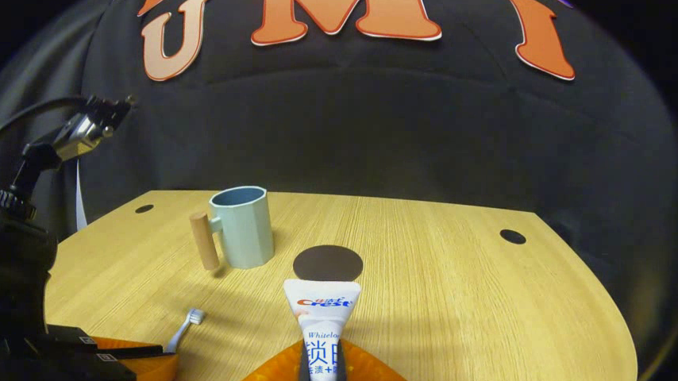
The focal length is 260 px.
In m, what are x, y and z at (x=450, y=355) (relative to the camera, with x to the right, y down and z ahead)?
(0.106, 0.160, 0.166)

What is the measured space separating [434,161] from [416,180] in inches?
2.29

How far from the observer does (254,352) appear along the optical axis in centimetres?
17.4

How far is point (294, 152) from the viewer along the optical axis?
1.706 feet

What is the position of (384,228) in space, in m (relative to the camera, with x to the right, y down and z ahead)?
(0.075, 0.068, 0.404)

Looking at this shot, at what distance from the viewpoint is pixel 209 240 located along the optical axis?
0.842ft

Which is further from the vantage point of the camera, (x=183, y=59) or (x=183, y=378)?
(x=183, y=59)

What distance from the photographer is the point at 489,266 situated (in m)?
0.293

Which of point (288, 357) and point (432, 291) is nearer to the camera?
point (288, 357)

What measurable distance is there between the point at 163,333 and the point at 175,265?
14.0cm

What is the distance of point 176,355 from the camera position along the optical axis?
0.444 ft

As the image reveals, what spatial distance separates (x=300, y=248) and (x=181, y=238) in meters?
0.221

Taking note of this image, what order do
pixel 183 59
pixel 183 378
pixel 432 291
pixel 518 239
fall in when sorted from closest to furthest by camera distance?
pixel 183 378
pixel 432 291
pixel 518 239
pixel 183 59

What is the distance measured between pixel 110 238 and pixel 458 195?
745 mm

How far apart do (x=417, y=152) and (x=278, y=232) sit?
301mm

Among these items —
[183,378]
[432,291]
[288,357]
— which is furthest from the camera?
[432,291]

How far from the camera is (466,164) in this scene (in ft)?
1.467

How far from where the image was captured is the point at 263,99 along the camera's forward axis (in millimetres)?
474

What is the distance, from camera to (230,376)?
144 millimetres

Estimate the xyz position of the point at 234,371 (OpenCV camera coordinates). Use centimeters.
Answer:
(-8.9, 17.2, 15.1)

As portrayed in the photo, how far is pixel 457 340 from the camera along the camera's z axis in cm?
18.2

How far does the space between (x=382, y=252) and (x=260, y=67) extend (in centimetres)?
44.8

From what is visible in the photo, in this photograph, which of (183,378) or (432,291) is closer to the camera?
(183,378)
